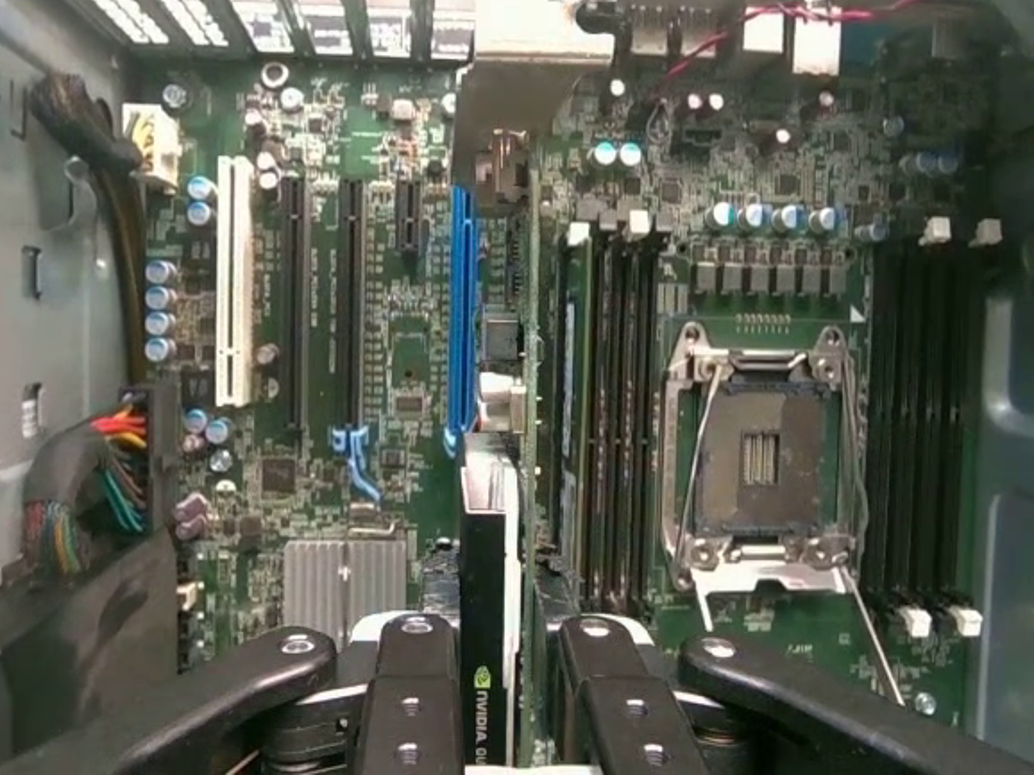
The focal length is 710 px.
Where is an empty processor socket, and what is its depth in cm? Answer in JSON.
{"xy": [768, 455], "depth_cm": 27.1}
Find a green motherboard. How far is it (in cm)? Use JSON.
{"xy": [389, 435], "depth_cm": 26.2}
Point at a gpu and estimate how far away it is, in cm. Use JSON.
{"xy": [487, 561], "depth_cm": 12.5}
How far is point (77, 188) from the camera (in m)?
0.211
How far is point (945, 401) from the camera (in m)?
0.272
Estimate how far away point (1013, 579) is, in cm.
26.3
